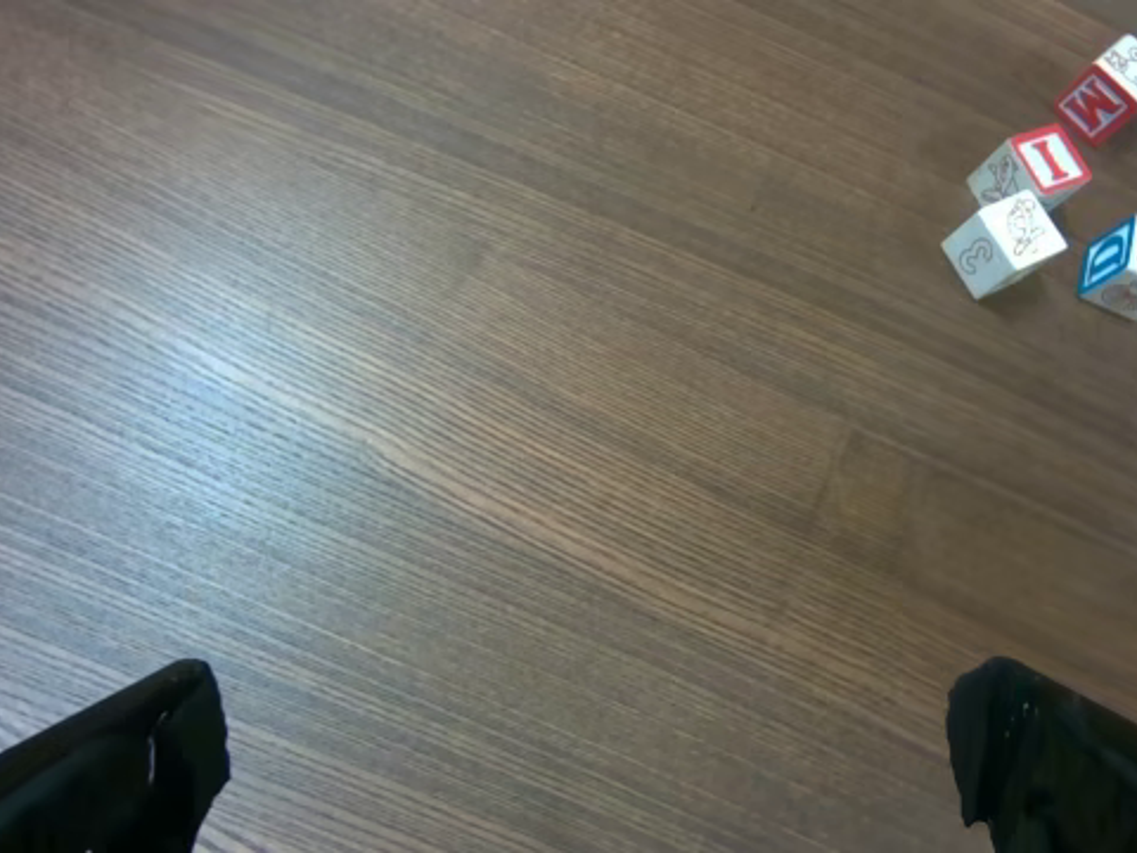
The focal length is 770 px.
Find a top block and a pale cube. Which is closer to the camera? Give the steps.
Top block: pixel (1128, 74), depth ≈ 35.0 cm
Pale cube: pixel (1007, 240), depth ≈ 31.3 cm
Compare the depths: 31.3 < 35.0
Closer: pale cube
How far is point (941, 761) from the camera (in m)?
0.275
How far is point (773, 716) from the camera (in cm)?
27.0
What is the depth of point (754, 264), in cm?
32.3
